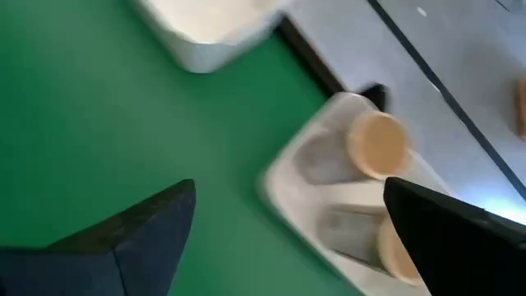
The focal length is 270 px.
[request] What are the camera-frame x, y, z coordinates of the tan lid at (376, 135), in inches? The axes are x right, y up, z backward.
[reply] 3.9, 0.4, -8.9
